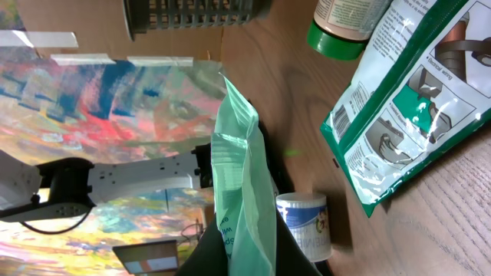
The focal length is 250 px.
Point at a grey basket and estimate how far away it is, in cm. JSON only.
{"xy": [152, 14], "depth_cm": 44.3}
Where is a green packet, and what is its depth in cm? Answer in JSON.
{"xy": [413, 106], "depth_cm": 20.1}
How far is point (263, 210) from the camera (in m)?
0.07
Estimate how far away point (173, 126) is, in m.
1.15
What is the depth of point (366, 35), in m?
0.25
